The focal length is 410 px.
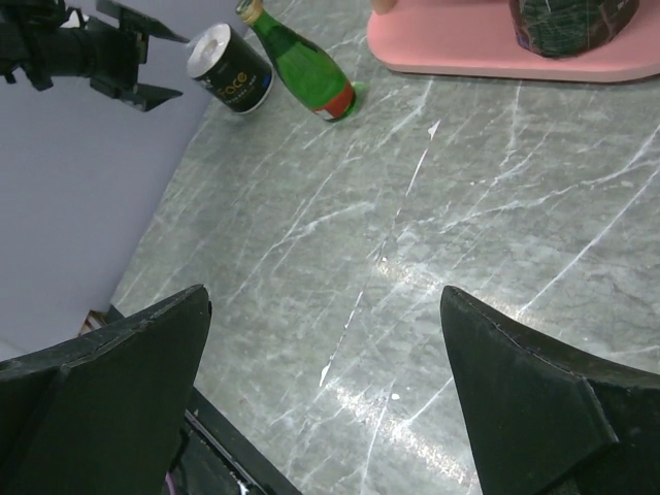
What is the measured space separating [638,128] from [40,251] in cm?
83.2

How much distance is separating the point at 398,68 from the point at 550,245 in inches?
11.43

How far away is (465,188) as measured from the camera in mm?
420

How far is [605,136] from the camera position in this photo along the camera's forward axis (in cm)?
35.9

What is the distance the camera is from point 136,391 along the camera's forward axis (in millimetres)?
96

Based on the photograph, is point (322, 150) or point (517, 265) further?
point (322, 150)

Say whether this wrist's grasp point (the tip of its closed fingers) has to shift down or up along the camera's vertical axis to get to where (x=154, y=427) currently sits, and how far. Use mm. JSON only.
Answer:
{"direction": "down", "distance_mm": 29}

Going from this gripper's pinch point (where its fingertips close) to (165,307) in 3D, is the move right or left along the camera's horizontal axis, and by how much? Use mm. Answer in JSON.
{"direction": "left", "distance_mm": 44}

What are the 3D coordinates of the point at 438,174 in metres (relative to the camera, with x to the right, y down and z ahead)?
(0.110, -0.078, 0.443)

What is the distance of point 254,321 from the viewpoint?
52.4 centimetres

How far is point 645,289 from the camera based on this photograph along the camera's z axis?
1.007 ft

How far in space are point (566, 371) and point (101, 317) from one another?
857mm

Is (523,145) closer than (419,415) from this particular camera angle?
No

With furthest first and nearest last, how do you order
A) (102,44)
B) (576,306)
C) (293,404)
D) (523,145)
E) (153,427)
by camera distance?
(102,44)
(293,404)
(523,145)
(576,306)
(153,427)

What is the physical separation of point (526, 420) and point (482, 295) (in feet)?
1.01

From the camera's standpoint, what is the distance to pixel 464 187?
0.42 meters

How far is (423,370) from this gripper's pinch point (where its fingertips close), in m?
0.27

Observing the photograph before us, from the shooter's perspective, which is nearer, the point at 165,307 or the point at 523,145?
the point at 165,307

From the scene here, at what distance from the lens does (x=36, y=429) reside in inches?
2.56

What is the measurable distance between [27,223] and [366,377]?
1.988 ft

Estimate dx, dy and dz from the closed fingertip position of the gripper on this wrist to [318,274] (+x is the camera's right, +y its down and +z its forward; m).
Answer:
(-0.019, 0.017, 0.342)

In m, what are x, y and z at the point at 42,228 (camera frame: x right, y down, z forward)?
(-0.490, -0.028, 0.665)

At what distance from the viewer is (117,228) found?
0.75 metres

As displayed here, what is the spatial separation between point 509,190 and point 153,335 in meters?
0.37

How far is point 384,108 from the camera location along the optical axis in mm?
522

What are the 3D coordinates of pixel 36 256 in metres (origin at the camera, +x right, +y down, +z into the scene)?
(-0.502, 0.018, 0.667)

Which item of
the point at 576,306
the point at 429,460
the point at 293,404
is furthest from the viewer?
the point at 293,404
